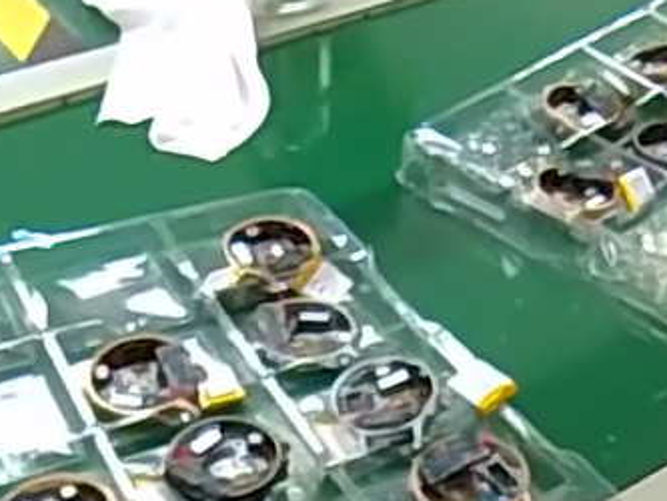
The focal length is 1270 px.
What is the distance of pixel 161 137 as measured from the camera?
0.698 metres

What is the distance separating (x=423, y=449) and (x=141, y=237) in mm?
184

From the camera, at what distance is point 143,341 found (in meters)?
0.540

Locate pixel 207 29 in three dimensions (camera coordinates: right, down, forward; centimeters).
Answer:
(-7.5, -13.3, 77.5)

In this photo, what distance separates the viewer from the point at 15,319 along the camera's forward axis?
558 millimetres

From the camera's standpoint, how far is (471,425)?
498 millimetres

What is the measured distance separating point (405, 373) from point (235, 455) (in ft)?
0.262

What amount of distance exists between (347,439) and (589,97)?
0.303m

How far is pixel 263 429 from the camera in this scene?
1.664 ft

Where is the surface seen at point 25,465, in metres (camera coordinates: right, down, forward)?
(-0.118, 0.083, 0.499)

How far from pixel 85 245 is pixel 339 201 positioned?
13.06 inches

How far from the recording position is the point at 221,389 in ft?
1.760

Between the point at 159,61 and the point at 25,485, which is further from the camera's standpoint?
the point at 159,61

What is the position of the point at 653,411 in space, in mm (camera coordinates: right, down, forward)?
(133, 67, 518)

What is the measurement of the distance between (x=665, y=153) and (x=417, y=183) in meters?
0.137

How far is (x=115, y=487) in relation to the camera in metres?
0.480

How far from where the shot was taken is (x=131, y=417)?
19.88 inches

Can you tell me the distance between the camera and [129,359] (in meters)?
0.538
